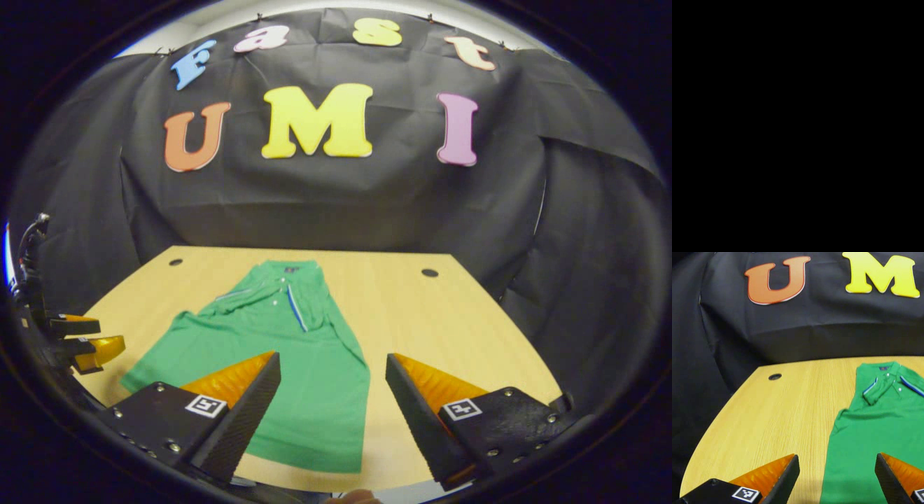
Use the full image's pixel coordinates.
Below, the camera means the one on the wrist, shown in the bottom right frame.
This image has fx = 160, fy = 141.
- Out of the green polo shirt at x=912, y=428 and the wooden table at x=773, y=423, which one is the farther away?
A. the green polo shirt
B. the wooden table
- B
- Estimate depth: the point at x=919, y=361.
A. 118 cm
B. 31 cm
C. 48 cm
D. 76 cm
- C
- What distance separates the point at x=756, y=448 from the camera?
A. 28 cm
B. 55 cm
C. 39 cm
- A
